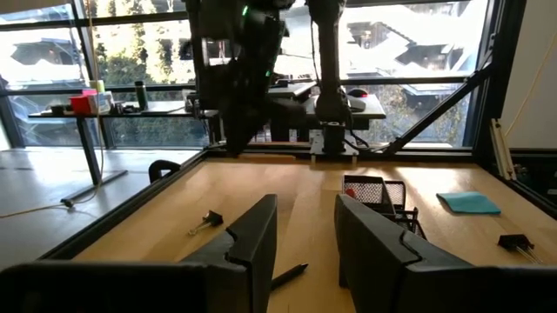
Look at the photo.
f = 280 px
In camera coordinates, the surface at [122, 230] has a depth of 0.45 m.
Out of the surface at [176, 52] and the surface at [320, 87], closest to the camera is the surface at [320, 87].
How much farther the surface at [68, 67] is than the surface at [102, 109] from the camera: 1.21 m.
